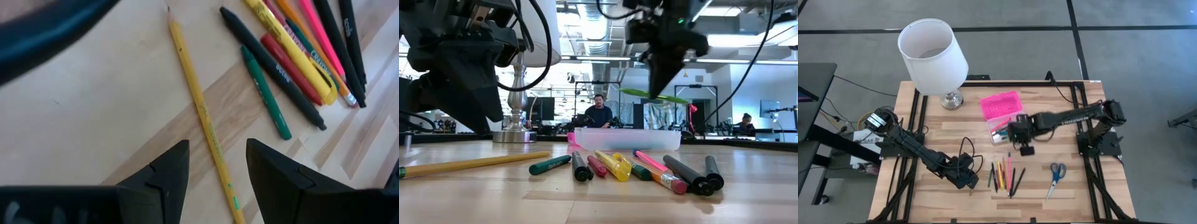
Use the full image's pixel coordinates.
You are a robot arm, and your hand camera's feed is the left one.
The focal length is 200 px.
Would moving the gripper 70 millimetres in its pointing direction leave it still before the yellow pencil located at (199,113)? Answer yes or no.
no

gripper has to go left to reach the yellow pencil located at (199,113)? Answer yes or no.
yes

